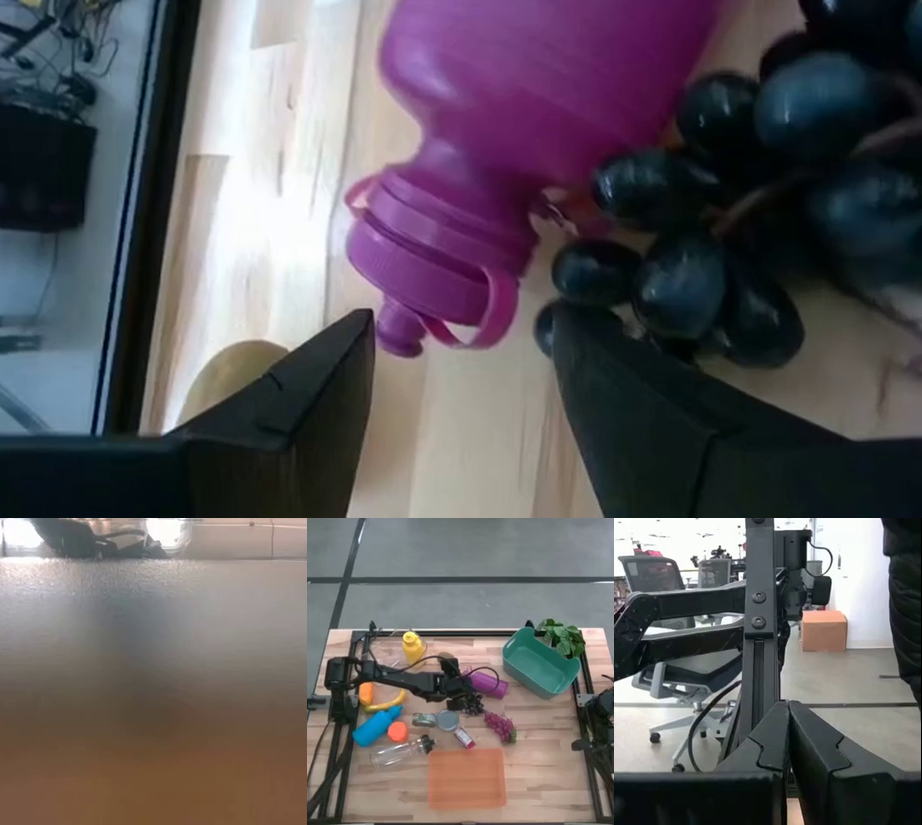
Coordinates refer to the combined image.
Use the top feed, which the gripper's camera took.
Distance from the claw tips to the purple bottle at pixel (541, 121) is estimated at 4.5 centimeters.
